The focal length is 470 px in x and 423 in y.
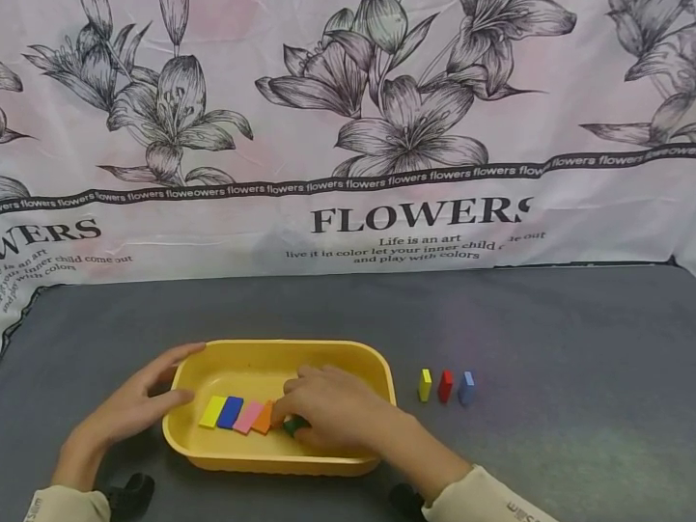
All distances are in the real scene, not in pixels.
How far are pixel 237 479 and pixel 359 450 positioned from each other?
0.147 m

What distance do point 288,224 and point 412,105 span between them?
22.9 cm

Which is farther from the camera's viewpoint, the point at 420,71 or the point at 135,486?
the point at 420,71

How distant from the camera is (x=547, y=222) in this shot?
0.725 meters

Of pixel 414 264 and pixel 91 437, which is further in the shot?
pixel 414 264

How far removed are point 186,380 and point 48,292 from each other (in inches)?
14.34

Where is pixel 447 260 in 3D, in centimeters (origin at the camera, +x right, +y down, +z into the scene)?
(14.5, 0.0, 74.8)

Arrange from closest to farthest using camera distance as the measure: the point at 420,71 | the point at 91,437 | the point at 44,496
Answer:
the point at 44,496 < the point at 91,437 < the point at 420,71

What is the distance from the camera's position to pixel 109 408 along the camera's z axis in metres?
0.450

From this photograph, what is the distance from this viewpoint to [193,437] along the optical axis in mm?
516

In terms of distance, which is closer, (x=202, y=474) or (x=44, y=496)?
(x=44, y=496)

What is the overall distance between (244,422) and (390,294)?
0.315 metres

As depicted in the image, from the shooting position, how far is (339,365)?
0.539 metres

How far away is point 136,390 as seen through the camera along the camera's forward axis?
1.577 ft

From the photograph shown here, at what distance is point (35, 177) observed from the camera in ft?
1.909

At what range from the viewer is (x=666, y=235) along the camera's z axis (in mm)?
775

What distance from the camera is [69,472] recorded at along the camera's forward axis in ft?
1.315

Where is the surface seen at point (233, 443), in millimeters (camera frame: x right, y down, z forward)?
(-128, 230, 510)

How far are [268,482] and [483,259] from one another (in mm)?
470

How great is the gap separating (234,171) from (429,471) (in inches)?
17.43

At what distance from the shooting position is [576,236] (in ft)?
2.463

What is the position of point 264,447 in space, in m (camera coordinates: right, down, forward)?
(-0.092, 0.230, 0.506)

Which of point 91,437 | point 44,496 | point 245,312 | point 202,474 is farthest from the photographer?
point 245,312
